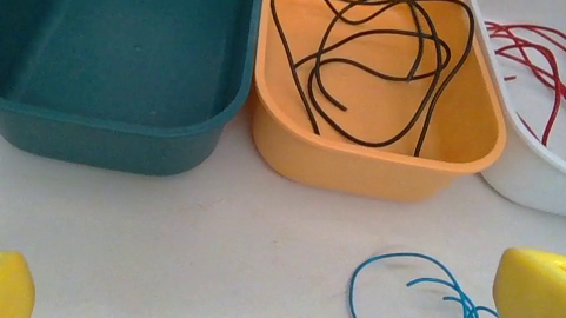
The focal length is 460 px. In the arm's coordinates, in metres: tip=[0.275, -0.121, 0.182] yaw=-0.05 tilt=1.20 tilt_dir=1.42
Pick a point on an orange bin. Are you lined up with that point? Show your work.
Orange bin: pixel (464, 140)
Going straight down, the gripper lands: below the picture
Offset right in the picture ≈ 0.179 m
Offset up in the picture ≈ 0.159 m
Picture right, in the arm's axes = (cos(yaw), sin(yaw)) = (cos(-0.05), sin(-0.05)) = (0.999, -0.050)
Picture up, in the arm's axes = (-sin(yaw), cos(yaw)) = (0.050, 0.999)
Move = offset right × picture right + offset up × picture up = 0.179 × (0.999, -0.050) + 0.159 × (0.050, 0.999) = (0.187, 0.150) m
Goal = tip + move = (0.275, -0.121) + (0.187, 0.150) = (0.462, 0.029) m
Distance to move = √(0.187² + 0.150²) = 0.240 m
Lined up (within 0.02 m)? 0.240 ≥ 0.02, so no
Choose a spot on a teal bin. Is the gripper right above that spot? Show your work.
Teal bin: pixel (104, 50)
Going straight down, the gripper lands: below the picture
Offset right in the picture ≈ -0.080 m
Offset up in the picture ≈ 0.224 m
Picture right, in the arm's axes = (cos(yaw), sin(yaw)) = (cos(-0.05), sin(-0.05)) = (0.999, -0.050)
Picture up, in the arm's axes = (-sin(yaw), cos(yaw)) = (0.050, 0.999)
Move = offset right × picture right + offset up × picture up = -0.080 × (0.999, -0.050) + 0.224 × (0.050, 0.999) = (-0.069, 0.228) m
Goal = tip + move = (0.275, -0.121) + (-0.069, 0.228) = (0.206, 0.107) m
Distance to move = √((-0.069)² + 0.228²) = 0.238 m
Lined up (within 0.02 m)? 0.238 ≥ 0.02, so no
